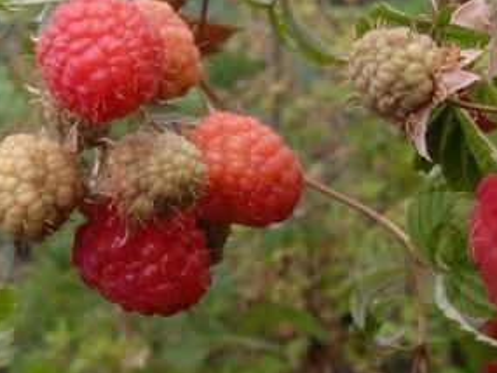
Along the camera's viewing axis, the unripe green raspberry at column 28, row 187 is 26.9 cm out.
